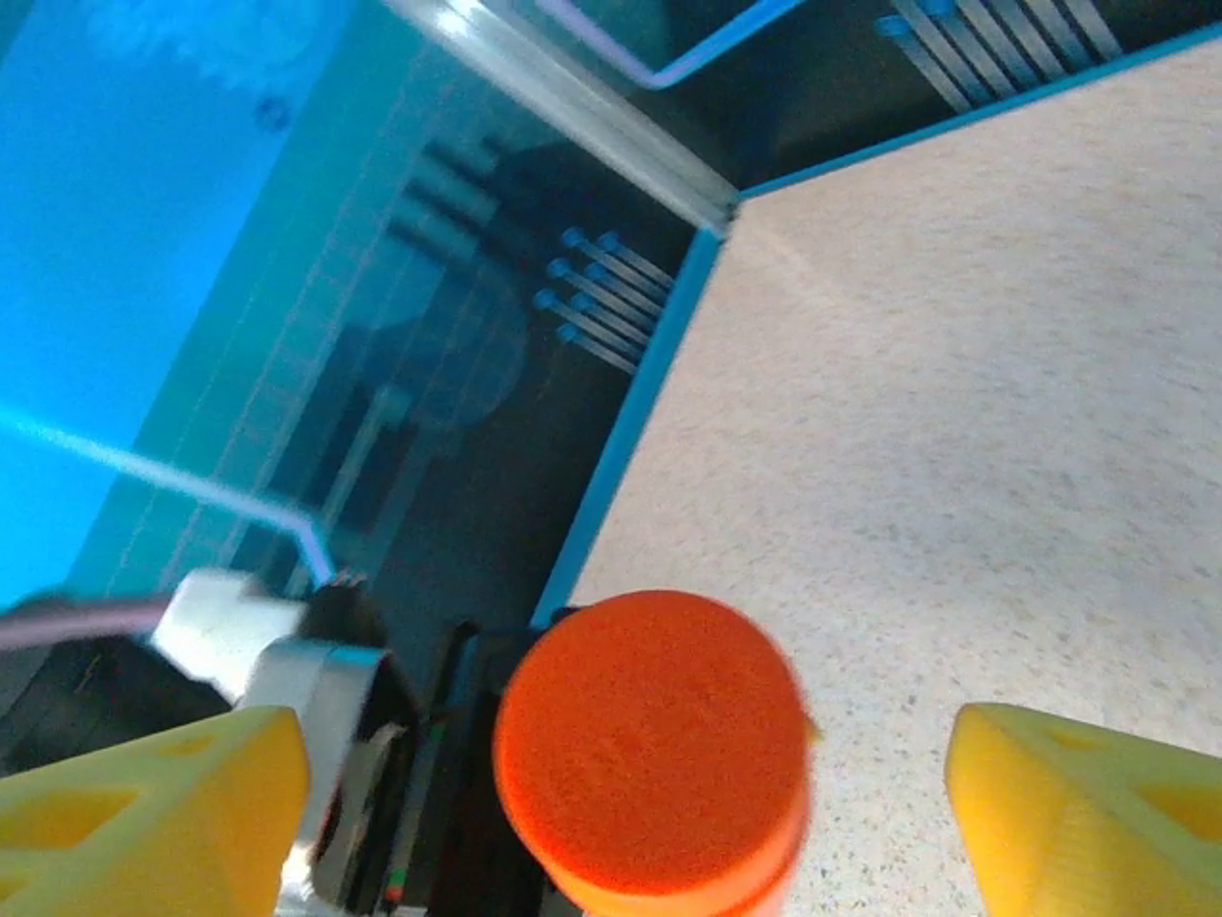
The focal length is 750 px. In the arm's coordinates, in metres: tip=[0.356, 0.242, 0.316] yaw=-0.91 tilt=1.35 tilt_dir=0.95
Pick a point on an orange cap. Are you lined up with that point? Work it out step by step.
Orange cap: pixel (650, 765)
Spot straight below the gripper: (799, 798)
Offset right in the picture ~ -0.014 m
Offset up in the picture ~ 0.006 m
Picture right, in the arm's axes = (cos(yaw), sin(yaw)) = (cos(-0.91), sin(-0.91)) = (0.614, -0.790)
Picture up, in the arm's axes = (-sin(yaw), cos(yaw)) = (0.790, 0.614)
Move = offset right * picture right + offset up * picture up = -0.014 * (0.614, -0.790) + 0.006 * (0.790, 0.614) = (-0.004, 0.015) m
New position = tip + move = (0.356, 0.242) + (-0.004, 0.015) = (0.352, 0.257) m
Length of the move = sqrt((-0.004)**2 + 0.015**2) = 0.016 m
Lined up (within 0.02 m)? 0.016 < 0.02, so yes
